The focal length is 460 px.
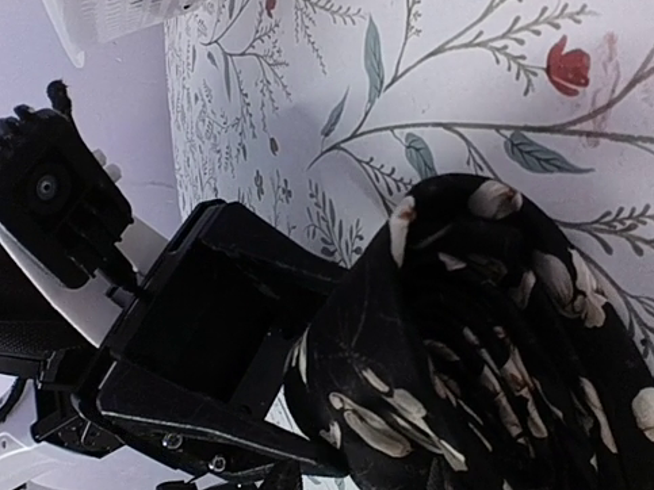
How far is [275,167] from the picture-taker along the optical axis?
239 mm

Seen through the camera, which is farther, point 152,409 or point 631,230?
point 152,409

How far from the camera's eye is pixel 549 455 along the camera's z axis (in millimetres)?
79

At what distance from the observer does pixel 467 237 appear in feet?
0.301

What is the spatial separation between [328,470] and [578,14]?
11.7cm

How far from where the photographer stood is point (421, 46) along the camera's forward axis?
11.7 cm

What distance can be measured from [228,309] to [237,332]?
1.0 centimetres

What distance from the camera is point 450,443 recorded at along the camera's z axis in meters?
0.075

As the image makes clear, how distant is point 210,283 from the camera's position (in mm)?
167

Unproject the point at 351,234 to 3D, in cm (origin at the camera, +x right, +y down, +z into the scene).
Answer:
(0.9, -0.4, 17.5)

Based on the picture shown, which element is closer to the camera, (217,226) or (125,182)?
(217,226)

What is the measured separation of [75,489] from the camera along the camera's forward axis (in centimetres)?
64.0

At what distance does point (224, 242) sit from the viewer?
157 millimetres

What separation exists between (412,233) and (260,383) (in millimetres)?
114

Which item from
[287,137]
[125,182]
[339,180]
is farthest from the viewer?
[125,182]

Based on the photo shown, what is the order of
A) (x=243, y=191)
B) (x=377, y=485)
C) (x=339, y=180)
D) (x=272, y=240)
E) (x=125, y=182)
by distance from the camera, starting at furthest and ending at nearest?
(x=125, y=182), (x=243, y=191), (x=339, y=180), (x=272, y=240), (x=377, y=485)

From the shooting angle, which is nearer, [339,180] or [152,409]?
[152,409]

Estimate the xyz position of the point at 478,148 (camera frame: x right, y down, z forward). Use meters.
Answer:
(0.037, -0.023, 0.106)

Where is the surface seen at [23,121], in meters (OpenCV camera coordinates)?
(-0.085, -0.034, 0.107)

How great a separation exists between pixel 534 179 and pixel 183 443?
14.0 centimetres

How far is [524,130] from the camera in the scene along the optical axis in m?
0.092

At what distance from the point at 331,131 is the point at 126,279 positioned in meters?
0.096

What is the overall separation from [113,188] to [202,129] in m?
0.280
